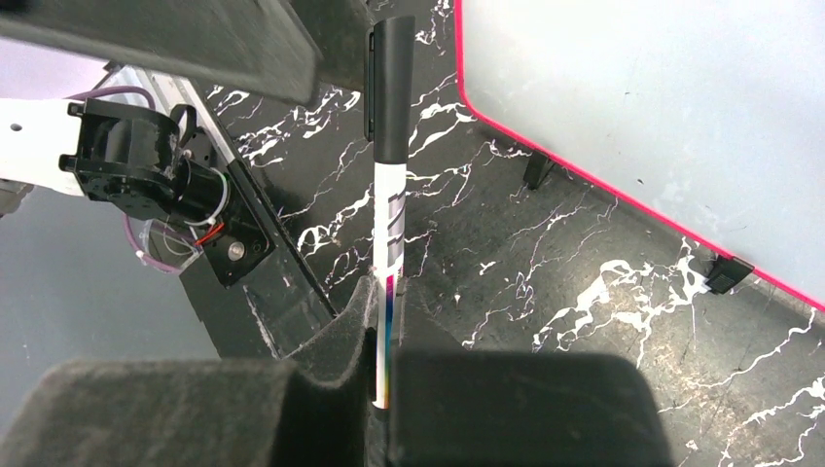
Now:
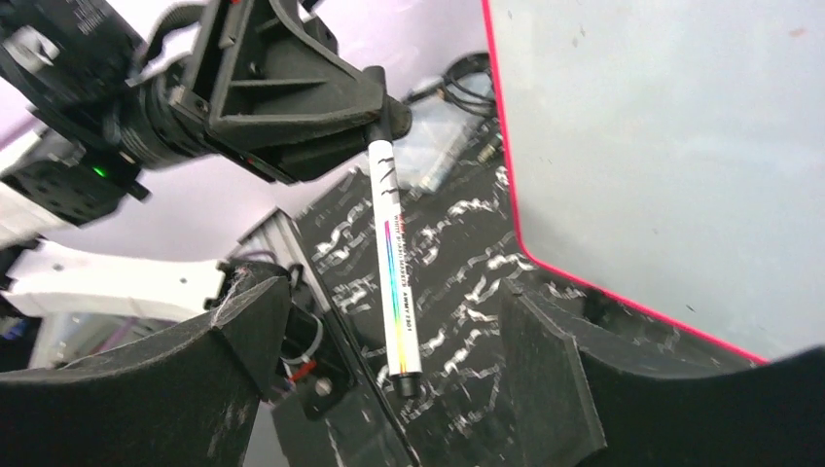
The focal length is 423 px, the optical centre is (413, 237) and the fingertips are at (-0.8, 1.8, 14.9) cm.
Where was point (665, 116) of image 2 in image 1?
out of view
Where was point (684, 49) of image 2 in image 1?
out of view
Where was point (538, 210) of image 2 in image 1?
[483, 46]
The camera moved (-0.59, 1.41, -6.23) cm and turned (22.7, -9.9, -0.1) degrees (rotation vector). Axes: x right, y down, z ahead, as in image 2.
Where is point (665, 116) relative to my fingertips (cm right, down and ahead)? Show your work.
In image 1: out of view, so can't triangulate
Estimated depth ≈ 25.4 cm
Right of the camera ≈ 15.4 cm
Down from the camera ≈ -7.4 cm
Offset = (right, down, depth) − fingertips = (15.4, -7.4, 25.4) − (-0.8, 1.8, 14.9) = (16.2, -9.2, 10.5) cm
Between the fingers? no
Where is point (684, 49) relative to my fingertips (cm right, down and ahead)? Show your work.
In image 1: out of view, so can't triangulate
Estimated depth ≈ 22.6 cm
Right of the camera ≈ 14.7 cm
Down from the camera ≈ -10.2 cm
Offset = (right, down, depth) − fingertips = (14.7, -10.2, 22.6) − (-0.8, 1.8, 14.9) = (15.5, -12.0, 7.7) cm
Between the fingers? no
